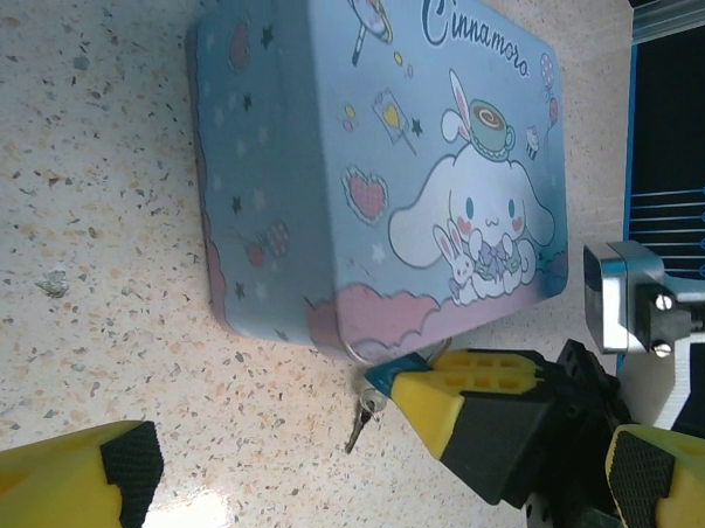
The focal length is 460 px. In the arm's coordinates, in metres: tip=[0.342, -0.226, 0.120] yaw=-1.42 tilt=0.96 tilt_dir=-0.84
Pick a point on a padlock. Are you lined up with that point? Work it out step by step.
Padlock: pixel (380, 376)
Where the gripper would land if lowered vertically: (152, 372)
Offset right in the picture ~ 0.104 m
Offset up in the picture ~ -0.016 m
Picture right, in the arm's axes = (cos(yaw), sin(yaw)) = (cos(-1.42), sin(-1.42)) = (0.150, -0.989)
Picture up, in the arm's axes = (-sin(yaw), cos(yaw)) = (0.989, 0.150)
Move = offset right * picture right + offset up * picture up = 0.104 * (0.150, -0.989) + (-0.016) * (0.989, 0.150) = (0.000, -0.105) m
Target = tip + move = (0.342, -0.226) + (0.000, -0.105) = (0.342, -0.331) m
Length of the move = sqrt(0.000**2 + (-0.105)**2) = 0.105 m
Lined up (within 0.02 m)? 0.105 >= 0.02, so no
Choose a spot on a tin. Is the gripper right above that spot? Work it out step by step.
Tin: pixel (339, 152)
Where the gripper would land if lowered vertically: (152, 372)
Offset right in the picture ~ 0.020 m
Offset up in the picture ~ 0.070 m
Picture right, in the arm's axes = (cos(yaw), sin(yaw)) = (cos(-1.42), sin(-1.42)) = (0.150, -0.989)
Picture up, in the arm's axes = (-sin(yaw), cos(yaw)) = (0.989, 0.150)
Move = offset right * picture right + offset up * picture up = 0.020 * (0.150, -0.989) + 0.070 * (0.989, 0.150) = (0.072, -0.009) m
Target = tip + move = (0.342, -0.226) + (0.072, -0.009) = (0.414, -0.235) m
Length of the move = sqrt(0.072**2 + (-0.009)**2) = 0.073 m
Lined up (within 0.02 m)? 0.073 >= 0.02, so no
